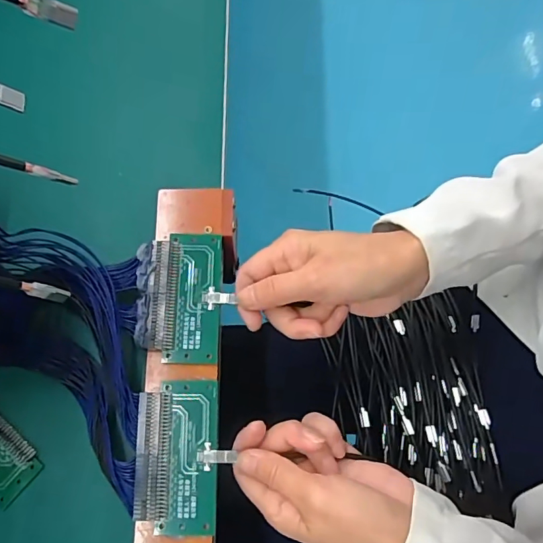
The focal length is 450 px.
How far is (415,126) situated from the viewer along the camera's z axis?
2437mm

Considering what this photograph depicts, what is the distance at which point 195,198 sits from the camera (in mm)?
358

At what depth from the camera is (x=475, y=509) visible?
0.36 metres

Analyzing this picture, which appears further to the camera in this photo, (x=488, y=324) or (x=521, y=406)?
(x=488, y=324)

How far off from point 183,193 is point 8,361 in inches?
6.91

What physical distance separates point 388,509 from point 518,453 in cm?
18.0

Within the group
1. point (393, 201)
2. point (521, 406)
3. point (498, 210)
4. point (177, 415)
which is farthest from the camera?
point (393, 201)

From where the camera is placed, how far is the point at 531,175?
341mm

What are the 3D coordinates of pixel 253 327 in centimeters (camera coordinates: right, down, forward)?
(-1.4, 4.2, 32.2)

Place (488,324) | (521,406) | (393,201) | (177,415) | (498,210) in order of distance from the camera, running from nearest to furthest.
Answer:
(177,415) < (498,210) < (521,406) < (488,324) < (393,201)

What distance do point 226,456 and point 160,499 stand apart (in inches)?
1.98

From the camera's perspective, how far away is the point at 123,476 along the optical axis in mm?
266

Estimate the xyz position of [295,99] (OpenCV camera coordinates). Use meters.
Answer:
(0.094, -0.746, 2.209)

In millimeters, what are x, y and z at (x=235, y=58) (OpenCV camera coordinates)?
(-146, -775, 1852)

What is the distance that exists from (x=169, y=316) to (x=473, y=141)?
8.331ft

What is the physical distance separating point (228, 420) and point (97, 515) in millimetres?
163

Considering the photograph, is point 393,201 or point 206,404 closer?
point 206,404

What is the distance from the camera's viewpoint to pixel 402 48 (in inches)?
91.94

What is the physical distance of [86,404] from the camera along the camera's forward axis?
11.45 inches

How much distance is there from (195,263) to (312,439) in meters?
0.15

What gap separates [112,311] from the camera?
0.31 m

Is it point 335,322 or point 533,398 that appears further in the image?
point 533,398

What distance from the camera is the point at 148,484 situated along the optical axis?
267 mm
